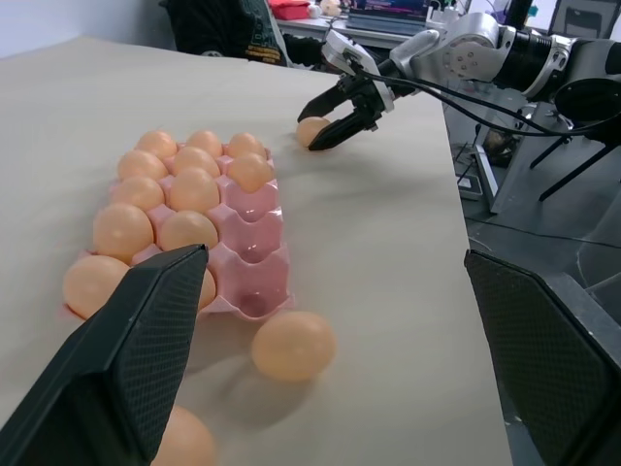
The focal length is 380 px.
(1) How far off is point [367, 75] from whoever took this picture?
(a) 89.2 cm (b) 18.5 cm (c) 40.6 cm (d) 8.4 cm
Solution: c
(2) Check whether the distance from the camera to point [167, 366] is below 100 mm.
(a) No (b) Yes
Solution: b
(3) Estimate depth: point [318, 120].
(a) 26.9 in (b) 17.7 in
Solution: b
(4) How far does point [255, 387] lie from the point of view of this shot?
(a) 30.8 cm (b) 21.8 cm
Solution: b
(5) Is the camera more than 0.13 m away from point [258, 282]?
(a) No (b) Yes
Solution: b
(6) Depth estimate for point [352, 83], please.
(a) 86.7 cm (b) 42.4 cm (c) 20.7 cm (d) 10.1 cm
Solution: b
